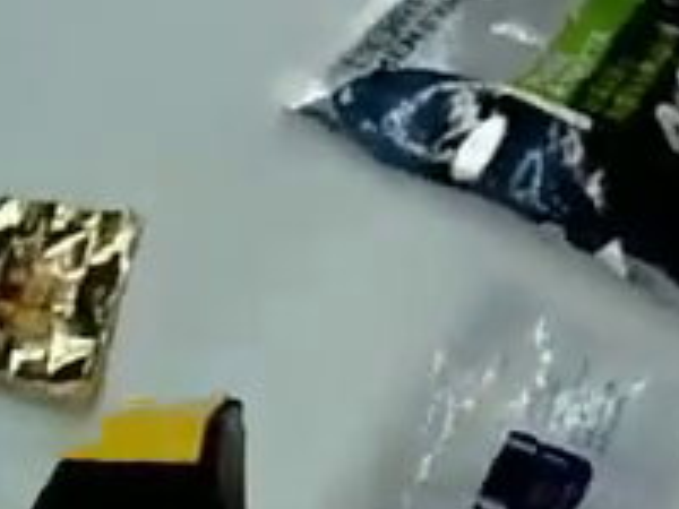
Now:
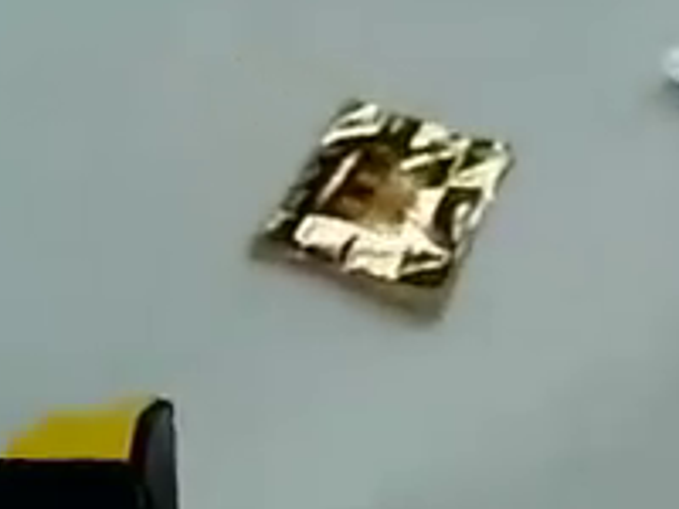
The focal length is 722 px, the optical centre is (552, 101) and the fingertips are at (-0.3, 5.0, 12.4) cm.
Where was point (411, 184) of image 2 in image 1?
[53, 273]
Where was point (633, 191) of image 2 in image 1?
[263, 238]
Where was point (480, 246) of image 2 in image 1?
[121, 326]
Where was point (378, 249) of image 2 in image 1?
[32, 348]
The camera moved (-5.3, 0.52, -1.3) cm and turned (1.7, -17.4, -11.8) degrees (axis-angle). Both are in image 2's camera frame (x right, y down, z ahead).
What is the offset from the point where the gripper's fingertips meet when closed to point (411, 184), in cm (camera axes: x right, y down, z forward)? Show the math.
Same point in image 1: (53, 273)
Lens distortion: too large to triangulate
Depth by eye ≈ 21.5 cm
Right of the camera = (x - centre x) × depth / focal length = (411 - 552) × 21.5 / 722 = -4.2 cm
Down from the camera = (y - centre y) × depth / focal length = (184 - 101) × 21.5 / 722 = 2.5 cm
Offset = (right, down, depth) - fingertips = (-4.2, 2.5, 21.5) - (-0.3, 5.0, 12.4) = (-3.9, -2.5, 9.1) cm
Is that point where the fingertips would close? no
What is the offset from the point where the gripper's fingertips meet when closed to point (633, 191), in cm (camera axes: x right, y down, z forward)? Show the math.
Same point in image 1: (263, 238)
Lens distortion: too large to triangulate
Depth by eye ≈ 21.3 cm
Right of the camera = (x - centre x) × depth / focal length = (633 - 552) × 21.3 / 722 = 2.4 cm
Down from the camera = (y - centre y) × depth / focal length = (191 - 101) × 21.3 / 722 = 2.7 cm
Offset = (right, down, depth) - fingertips = (2.4, 2.7, 21.3) - (-0.3, 5.0, 12.4) = (2.7, -2.3, 8.9) cm
Is that point where the fingertips would close? no
